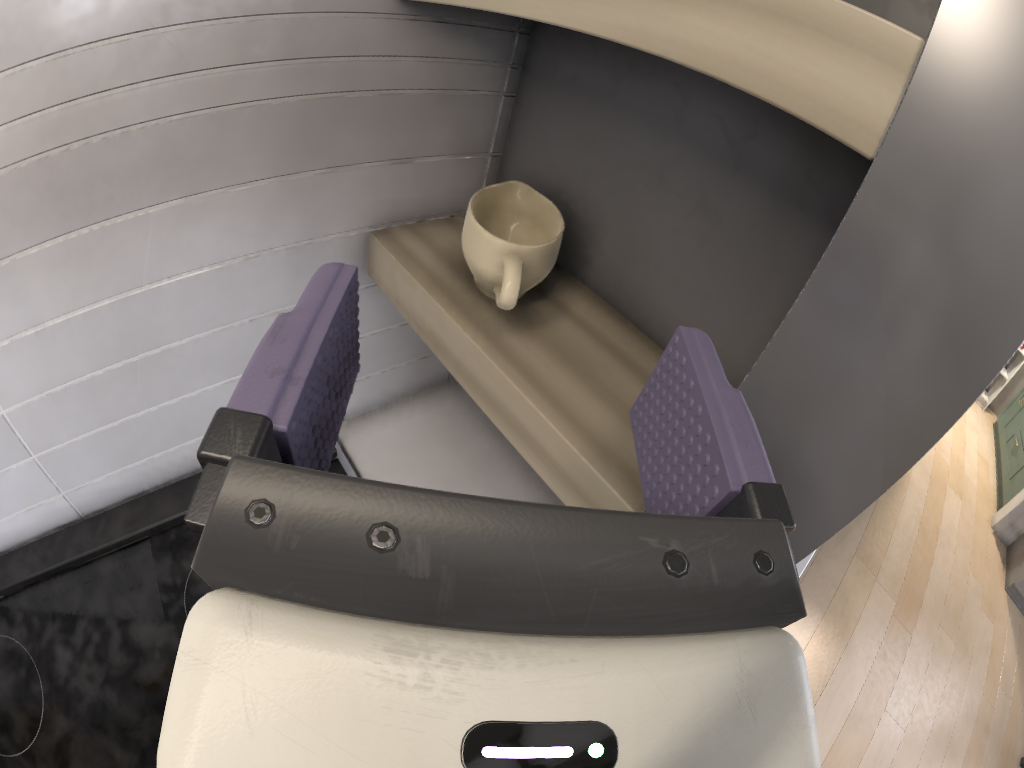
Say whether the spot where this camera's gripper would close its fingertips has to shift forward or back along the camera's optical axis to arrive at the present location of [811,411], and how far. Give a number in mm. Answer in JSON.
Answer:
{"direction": "forward", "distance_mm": 58}

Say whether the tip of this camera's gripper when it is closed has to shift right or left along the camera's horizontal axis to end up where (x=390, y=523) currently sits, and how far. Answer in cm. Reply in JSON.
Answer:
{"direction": "left", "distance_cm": 1.6}

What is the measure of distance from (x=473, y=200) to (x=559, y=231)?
0.286 ft

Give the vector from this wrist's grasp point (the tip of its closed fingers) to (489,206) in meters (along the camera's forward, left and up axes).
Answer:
(0.346, 0.023, 0.176)

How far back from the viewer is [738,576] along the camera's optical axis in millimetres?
66

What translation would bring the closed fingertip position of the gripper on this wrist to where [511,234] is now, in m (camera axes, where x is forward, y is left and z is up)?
(0.369, 0.000, 0.152)

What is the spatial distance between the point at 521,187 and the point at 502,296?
19.1 cm

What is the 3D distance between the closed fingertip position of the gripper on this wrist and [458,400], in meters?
0.64

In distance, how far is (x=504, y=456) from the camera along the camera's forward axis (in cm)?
70.5

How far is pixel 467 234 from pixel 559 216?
96 millimetres

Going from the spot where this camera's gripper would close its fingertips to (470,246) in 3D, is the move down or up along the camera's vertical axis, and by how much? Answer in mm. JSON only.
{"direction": "up", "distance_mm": 109}

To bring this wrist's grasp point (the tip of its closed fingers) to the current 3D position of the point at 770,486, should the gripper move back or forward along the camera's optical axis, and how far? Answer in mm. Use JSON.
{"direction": "back", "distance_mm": 44}

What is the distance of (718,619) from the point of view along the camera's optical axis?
60 millimetres

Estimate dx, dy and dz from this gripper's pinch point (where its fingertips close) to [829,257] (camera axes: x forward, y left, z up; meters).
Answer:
(0.030, -0.131, 0.042)

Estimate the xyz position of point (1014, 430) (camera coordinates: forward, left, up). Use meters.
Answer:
(2.747, -4.874, -0.451)

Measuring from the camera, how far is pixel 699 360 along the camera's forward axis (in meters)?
0.11

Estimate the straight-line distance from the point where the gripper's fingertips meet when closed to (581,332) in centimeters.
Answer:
31.6

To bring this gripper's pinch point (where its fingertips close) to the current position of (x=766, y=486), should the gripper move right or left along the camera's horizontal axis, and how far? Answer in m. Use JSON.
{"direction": "right", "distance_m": 0.053}

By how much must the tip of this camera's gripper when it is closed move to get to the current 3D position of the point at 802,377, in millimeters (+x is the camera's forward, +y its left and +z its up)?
(57, -132, -7)

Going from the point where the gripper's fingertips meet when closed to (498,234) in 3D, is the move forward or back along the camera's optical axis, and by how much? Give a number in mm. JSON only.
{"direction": "forward", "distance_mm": 366}
